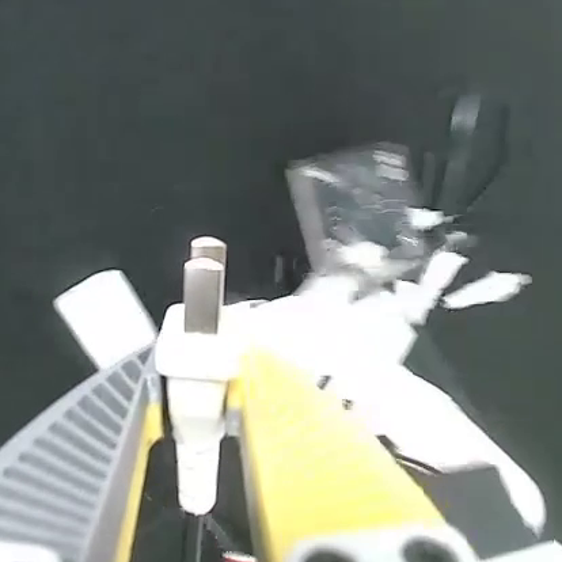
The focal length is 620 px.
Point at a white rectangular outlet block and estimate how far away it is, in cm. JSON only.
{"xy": [103, 314], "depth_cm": 32.0}
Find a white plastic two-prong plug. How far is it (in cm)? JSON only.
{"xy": [197, 330], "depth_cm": 11.5}
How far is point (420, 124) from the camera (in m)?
0.420
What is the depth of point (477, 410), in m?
0.430
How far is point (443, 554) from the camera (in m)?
0.073
